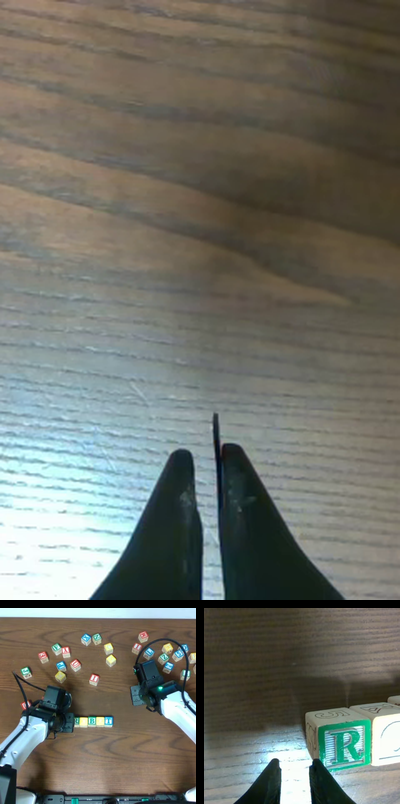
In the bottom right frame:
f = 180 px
the yellow cube located at column 396, row 739 vert. offset from the gripper axis, wrist cam: Up by 1.2 cm
TCP lateral offset to the yellow cube located at column 396, row 739: Right by 5.9 cm
the yellow cube located at column 396, row 739 forward distance from tips along the tool axis: 1.1 cm
